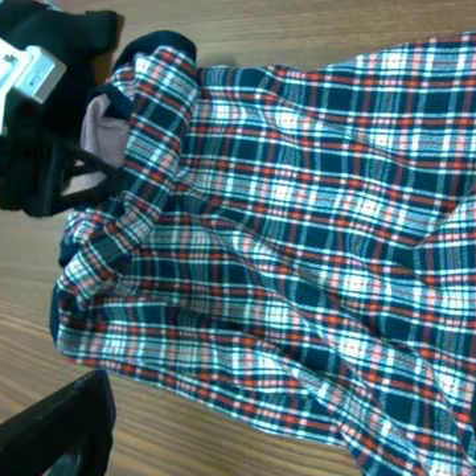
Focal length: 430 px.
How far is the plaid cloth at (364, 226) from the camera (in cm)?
38.2
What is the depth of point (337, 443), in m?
0.37
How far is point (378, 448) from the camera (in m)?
0.35
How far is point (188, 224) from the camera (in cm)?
44.4
